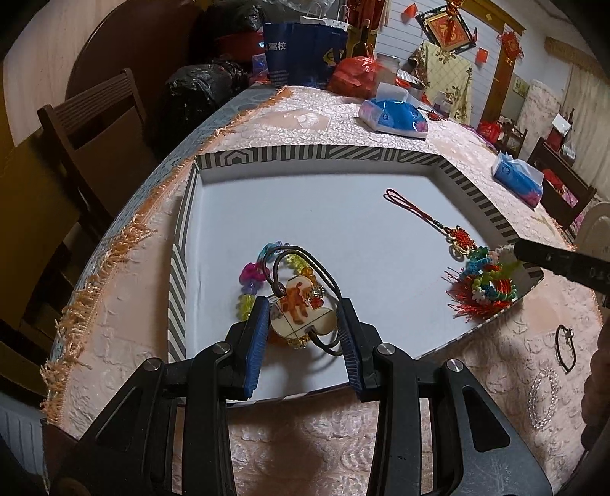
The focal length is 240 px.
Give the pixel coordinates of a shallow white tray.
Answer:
(342,213)

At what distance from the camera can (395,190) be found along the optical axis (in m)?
0.262

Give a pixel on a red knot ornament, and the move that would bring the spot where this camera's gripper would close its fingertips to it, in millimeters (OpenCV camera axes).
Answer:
(459, 239), offset (170, -46, 80)

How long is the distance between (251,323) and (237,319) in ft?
0.185

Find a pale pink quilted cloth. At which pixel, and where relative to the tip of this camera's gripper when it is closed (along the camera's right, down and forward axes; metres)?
(125, 328), offset (-0.130, 0.023, 0.000)

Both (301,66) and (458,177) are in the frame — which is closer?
(458,177)

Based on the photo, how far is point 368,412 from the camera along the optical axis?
0.112 meters

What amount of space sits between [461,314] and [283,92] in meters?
0.691

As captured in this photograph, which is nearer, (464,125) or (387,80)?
(387,80)

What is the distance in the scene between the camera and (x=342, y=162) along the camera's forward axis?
26.5 cm

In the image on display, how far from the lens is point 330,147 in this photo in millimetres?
248

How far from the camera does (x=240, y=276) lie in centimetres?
16.6

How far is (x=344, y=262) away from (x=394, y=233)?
67mm

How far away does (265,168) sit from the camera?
9.79 inches

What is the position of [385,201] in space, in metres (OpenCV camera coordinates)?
(0.092, -0.054, 0.245)

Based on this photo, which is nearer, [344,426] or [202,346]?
[344,426]

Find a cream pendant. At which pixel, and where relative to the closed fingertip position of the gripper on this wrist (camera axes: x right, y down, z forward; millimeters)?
(301, 311), offset (0, -1, -5)

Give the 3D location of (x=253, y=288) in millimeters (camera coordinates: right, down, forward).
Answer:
(-34, 27, 162)

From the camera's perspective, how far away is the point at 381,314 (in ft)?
0.515

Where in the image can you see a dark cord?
[305, 259]

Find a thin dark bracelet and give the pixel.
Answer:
[567, 347]

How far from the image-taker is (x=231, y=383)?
0.066 m

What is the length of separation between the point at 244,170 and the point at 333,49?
712mm
